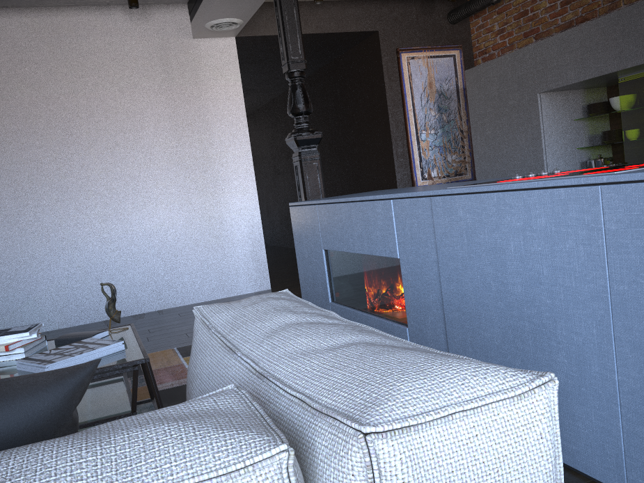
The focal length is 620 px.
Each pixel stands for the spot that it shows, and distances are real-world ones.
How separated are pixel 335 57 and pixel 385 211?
5168mm

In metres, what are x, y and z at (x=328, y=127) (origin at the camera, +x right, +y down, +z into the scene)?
(0.09, -1.47, 7.93)

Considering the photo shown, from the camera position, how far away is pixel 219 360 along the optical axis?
3.88 ft

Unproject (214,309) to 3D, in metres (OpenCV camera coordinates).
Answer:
(-0.26, 0.16, 1.49)

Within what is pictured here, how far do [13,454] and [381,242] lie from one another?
213cm

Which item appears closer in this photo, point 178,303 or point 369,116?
point 178,303

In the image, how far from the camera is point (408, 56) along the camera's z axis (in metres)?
6.41

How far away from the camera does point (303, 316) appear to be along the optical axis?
1.22 meters

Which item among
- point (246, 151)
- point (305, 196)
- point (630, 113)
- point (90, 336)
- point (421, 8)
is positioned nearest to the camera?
point (90, 336)

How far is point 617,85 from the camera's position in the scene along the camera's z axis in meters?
5.07

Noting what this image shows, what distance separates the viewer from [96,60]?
5.38 meters

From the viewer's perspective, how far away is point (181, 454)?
631 millimetres

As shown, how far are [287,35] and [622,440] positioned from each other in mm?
3180

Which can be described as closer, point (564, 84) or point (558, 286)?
point (558, 286)

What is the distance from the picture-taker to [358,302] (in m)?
3.09

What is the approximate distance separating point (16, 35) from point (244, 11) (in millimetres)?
1929

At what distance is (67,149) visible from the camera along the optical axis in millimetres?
5317

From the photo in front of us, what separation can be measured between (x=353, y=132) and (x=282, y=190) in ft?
10.2

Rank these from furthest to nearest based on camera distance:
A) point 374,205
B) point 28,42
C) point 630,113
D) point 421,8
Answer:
point 421,8 → point 28,42 → point 630,113 → point 374,205

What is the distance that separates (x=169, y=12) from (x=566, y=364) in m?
4.99

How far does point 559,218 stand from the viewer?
5.48ft

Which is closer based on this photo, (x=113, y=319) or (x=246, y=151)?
(x=113, y=319)

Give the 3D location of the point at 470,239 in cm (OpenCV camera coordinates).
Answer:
(50, -1, 207)
